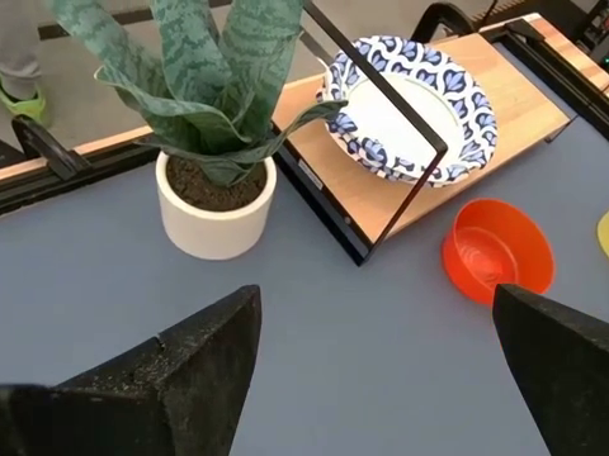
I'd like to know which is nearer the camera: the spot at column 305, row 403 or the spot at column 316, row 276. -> The spot at column 305, row 403
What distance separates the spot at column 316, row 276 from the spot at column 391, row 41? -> About 27.1 cm
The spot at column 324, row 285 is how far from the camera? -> About 40.8 cm
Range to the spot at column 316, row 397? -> About 35.1 cm
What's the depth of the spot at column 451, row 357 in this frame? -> About 39.6 cm
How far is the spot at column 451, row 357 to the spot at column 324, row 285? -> About 14.6 cm
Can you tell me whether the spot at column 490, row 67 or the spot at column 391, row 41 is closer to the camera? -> The spot at column 391, row 41
